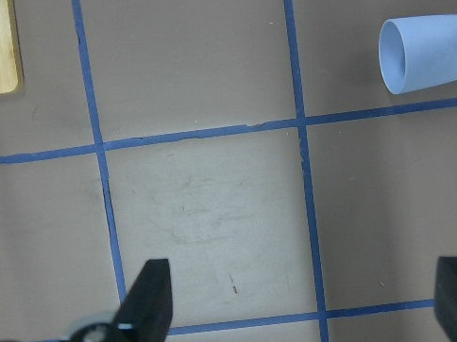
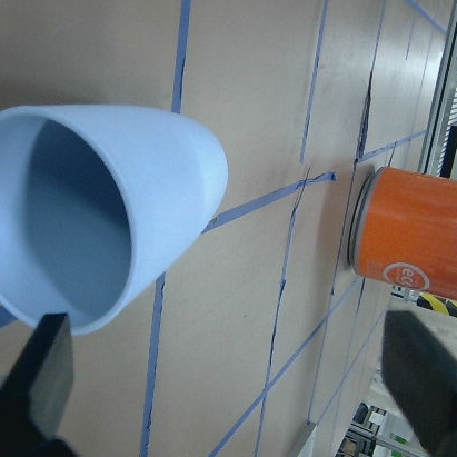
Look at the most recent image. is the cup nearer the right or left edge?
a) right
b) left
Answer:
b)
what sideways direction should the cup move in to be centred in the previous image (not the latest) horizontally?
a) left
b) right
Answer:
a)
